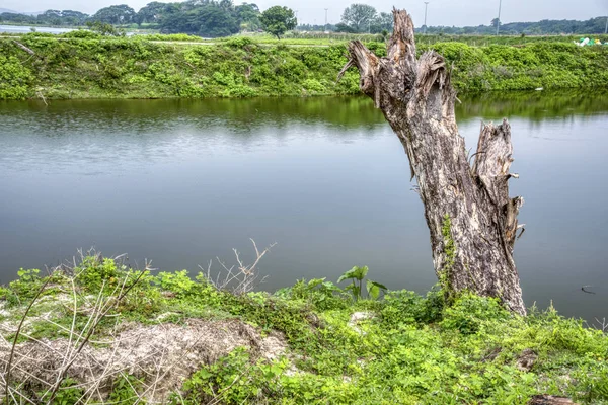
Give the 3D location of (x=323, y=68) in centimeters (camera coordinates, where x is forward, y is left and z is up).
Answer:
(2967, -108, 733)

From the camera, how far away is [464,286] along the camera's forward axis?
249 inches

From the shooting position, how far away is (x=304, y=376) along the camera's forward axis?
4.15 meters

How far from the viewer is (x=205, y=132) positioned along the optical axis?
18297mm

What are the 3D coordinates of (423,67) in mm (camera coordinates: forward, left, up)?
(6449, -1413, 1605)

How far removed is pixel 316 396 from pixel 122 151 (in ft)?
42.4

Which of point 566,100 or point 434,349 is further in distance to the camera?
point 566,100

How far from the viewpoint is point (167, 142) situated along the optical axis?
1669 cm

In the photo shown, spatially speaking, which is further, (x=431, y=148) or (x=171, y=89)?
(x=171, y=89)

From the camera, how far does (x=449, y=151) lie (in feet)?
21.4

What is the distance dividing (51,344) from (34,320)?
1.75 feet

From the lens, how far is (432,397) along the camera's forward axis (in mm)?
3809

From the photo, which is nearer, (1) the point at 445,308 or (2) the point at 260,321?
(2) the point at 260,321

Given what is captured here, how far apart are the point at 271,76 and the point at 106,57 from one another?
791cm

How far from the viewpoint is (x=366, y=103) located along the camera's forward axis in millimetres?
26031

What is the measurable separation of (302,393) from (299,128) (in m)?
16.3

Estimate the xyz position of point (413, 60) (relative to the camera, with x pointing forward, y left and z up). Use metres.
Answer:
(6.69, -1.35, 1.75)

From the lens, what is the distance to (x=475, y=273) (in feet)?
20.8

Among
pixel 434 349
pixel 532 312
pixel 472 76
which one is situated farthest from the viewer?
pixel 472 76

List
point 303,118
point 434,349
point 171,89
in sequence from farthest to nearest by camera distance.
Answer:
point 171,89 > point 303,118 > point 434,349

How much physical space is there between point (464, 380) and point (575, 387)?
0.73m

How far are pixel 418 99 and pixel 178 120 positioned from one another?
47.7 ft

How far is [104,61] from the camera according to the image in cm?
2512
